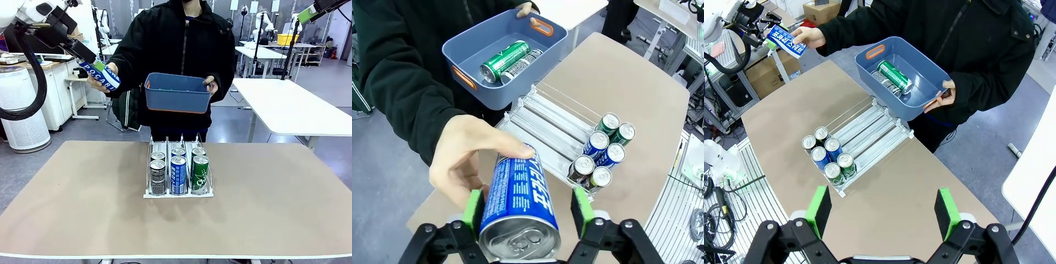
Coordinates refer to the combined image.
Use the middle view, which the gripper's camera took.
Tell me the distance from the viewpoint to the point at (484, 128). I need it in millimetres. 200 millimetres or so.
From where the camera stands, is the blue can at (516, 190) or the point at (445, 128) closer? The blue can at (516, 190) is nearer.
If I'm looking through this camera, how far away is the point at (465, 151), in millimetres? 198 millimetres from the camera.
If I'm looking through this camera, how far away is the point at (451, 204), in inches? That's 21.5 inches.
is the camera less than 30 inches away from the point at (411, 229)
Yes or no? Yes.
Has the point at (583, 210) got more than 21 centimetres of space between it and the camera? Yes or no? No.
